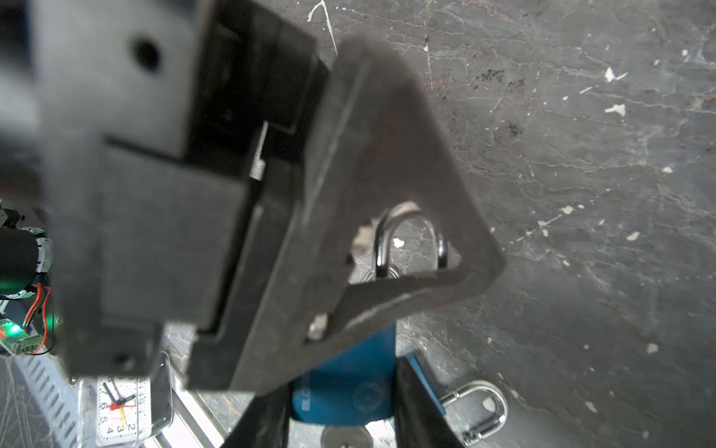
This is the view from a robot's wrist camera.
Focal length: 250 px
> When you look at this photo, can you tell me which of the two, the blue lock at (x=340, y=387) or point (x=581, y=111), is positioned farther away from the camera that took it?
Point (x=581, y=111).
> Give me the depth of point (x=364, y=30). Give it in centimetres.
Approximately 22.7cm.
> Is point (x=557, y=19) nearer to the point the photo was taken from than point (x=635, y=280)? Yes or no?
No.
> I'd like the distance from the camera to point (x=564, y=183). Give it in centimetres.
Approximately 17.1cm.
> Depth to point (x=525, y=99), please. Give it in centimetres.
Approximately 18.5cm.
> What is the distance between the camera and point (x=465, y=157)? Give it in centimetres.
Approximately 18.9cm.
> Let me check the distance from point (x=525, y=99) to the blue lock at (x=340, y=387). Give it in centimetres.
Approximately 21.9cm.
